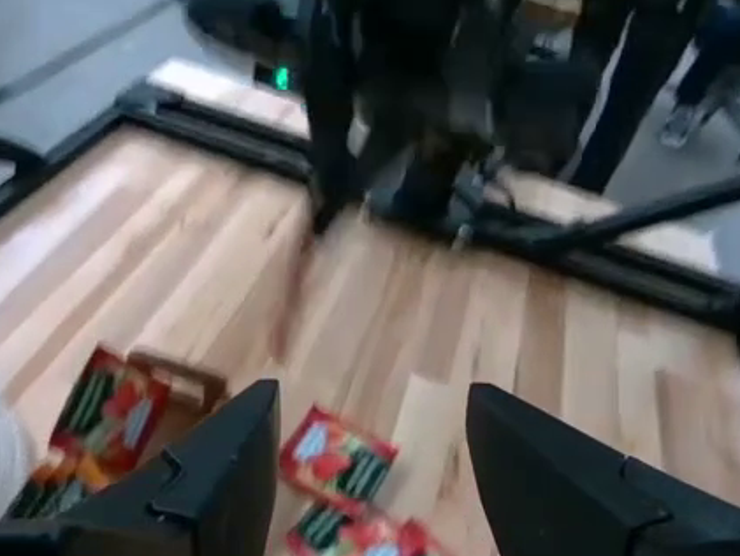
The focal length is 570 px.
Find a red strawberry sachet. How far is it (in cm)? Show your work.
Position in the image: (338, 460)
Edges: (291, 439), (380, 484)
Apparent span = √((380 - 291)² + (484 - 439)²) = 100 px
Actual span ≈ 7.3 cm
Distance = focal length × actual span / apparent span = 570 × 7.3 / 100 = 41.6 cm
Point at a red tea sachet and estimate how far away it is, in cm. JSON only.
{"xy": [357, 551], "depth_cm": 37.5}
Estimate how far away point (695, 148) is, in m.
2.909
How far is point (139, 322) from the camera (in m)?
0.483
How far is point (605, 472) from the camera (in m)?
0.071
